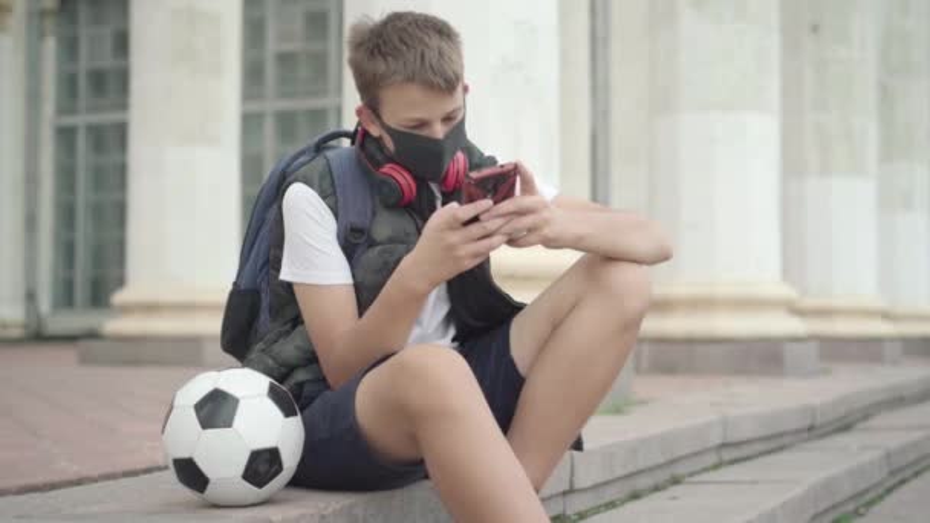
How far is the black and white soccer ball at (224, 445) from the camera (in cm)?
291.2
